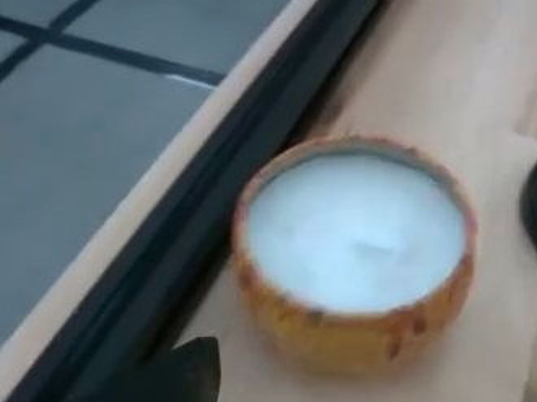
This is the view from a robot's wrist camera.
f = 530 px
- fingertip-to-orange-cased candle located at (x=355, y=243) displacement: left 1 cm, up 2 cm, forward 4 cm
